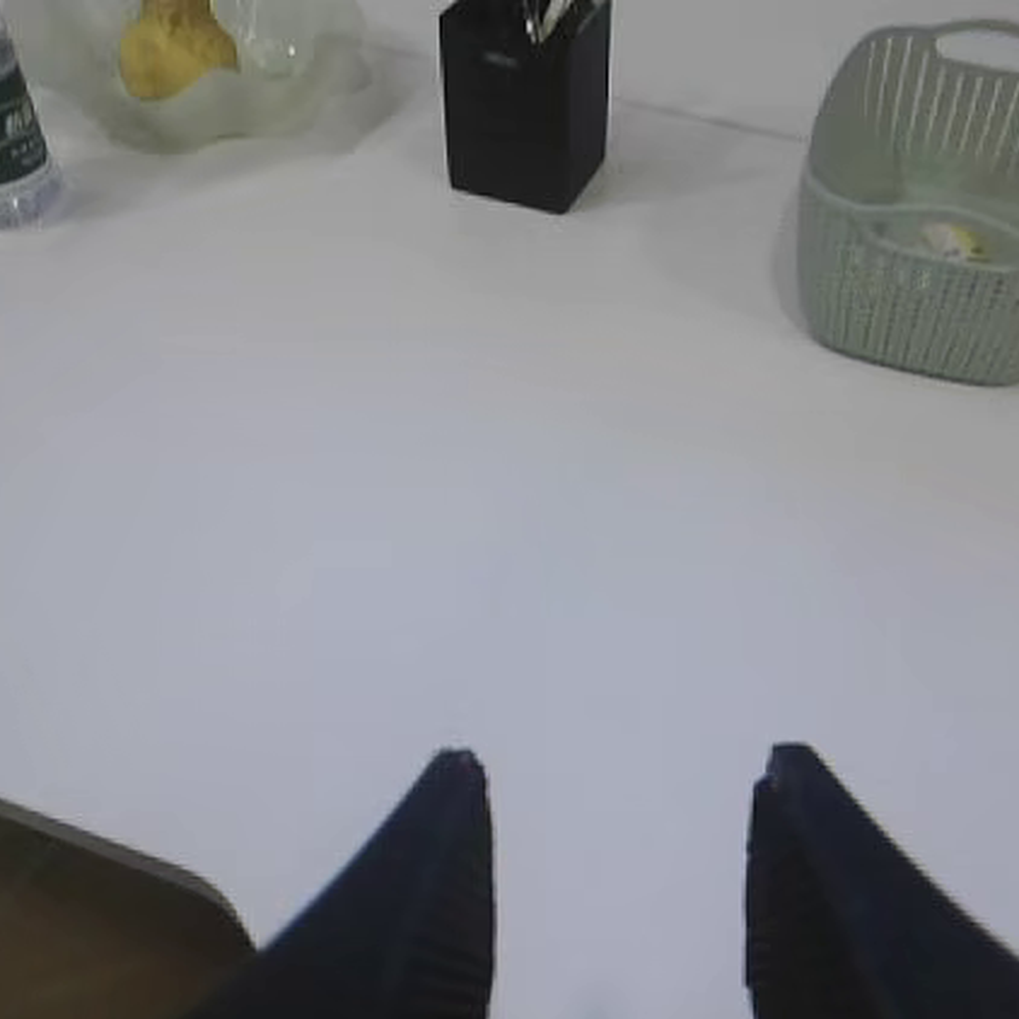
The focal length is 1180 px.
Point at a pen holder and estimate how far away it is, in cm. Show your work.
Pixel: (522, 102)
Edges: (445, 106), (607, 106)
Size in pixels = 607 - 445 = 162 px
Real size ≈ 9.3 cm
Distance = focal length * real size / size in pixels = 1180 * 9.3 / 162 = 67.7 cm
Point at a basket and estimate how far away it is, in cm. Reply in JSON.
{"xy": [969, 191], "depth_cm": 70.7}
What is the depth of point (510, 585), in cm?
49.0
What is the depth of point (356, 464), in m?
0.536
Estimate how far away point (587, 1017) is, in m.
0.371
